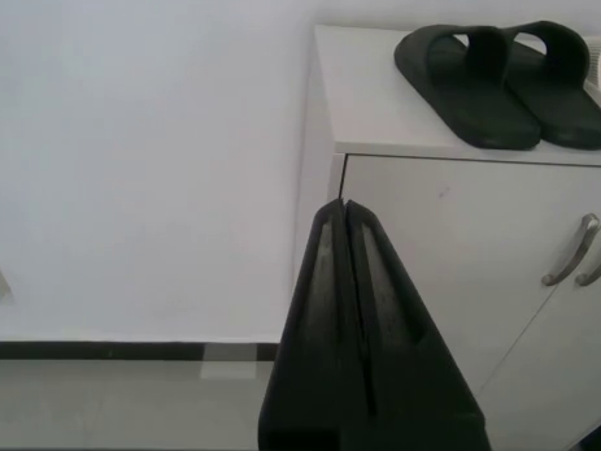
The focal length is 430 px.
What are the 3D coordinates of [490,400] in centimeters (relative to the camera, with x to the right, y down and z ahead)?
(26.7, 24.8, 58.2)

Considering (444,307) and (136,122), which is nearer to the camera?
(444,307)

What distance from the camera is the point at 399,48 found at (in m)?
0.391

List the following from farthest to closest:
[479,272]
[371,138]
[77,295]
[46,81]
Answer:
[77,295]
[46,81]
[479,272]
[371,138]

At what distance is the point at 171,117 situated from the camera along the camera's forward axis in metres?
0.571

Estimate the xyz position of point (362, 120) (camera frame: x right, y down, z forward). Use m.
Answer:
(0.045, -0.077, 0.307)

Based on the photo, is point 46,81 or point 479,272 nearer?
point 479,272

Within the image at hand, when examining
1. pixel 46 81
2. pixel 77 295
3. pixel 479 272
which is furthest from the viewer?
pixel 77 295

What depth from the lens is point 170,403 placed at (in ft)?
2.835

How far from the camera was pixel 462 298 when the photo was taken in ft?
1.360

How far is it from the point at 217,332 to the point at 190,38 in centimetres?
57.8

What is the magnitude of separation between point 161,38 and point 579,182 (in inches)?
18.44

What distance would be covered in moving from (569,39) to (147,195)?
56.3 cm

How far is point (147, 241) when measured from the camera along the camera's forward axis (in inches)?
27.79

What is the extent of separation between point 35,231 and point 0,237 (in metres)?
0.059

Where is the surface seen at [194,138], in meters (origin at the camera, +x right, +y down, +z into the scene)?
(-0.149, -0.121, 0.591)

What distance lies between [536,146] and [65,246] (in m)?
0.698

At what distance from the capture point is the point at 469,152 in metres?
0.298

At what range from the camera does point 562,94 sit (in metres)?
0.352

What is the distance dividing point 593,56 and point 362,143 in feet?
0.862

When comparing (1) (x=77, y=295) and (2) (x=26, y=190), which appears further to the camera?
(1) (x=77, y=295)

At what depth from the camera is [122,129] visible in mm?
579

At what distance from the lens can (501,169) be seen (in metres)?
0.311
